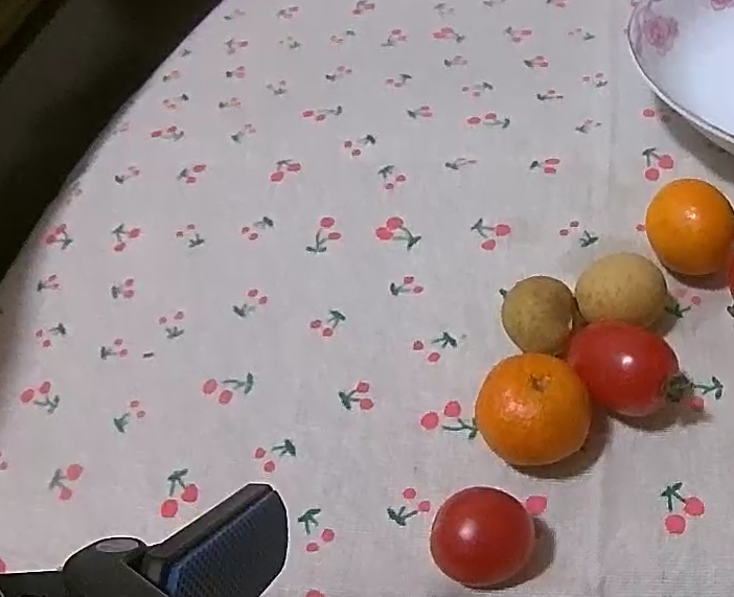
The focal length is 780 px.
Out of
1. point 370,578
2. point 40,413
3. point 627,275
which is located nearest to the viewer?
point 370,578

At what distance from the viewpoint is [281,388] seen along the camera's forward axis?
0.273 metres

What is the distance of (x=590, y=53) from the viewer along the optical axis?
0.373 m

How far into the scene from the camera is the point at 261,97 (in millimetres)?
393

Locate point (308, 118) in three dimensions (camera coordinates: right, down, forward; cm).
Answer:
(-3.0, -8.6, 37.2)

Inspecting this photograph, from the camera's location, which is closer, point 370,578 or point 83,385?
point 370,578

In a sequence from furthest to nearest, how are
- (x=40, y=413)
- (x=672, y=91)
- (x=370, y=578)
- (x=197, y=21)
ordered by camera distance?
(x=197, y=21)
(x=672, y=91)
(x=40, y=413)
(x=370, y=578)

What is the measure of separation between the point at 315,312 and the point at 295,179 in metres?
0.077

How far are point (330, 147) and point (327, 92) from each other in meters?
0.047

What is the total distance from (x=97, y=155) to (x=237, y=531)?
1.024ft

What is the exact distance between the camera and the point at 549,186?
0.310 meters

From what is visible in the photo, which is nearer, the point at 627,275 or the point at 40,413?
the point at 627,275

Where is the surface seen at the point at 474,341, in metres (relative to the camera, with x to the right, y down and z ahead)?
(0.037, 0.015, 0.270)

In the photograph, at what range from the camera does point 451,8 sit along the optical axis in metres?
0.427

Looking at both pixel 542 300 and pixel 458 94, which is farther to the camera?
pixel 458 94

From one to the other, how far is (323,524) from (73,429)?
10.7cm

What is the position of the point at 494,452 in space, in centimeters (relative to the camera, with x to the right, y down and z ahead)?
(3.9, 4.8, 24.0)

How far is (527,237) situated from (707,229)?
72mm

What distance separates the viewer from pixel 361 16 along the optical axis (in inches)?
17.22

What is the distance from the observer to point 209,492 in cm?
25.1

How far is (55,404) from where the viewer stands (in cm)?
28.7

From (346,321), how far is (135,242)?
0.372 ft

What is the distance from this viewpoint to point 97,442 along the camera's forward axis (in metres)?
0.272
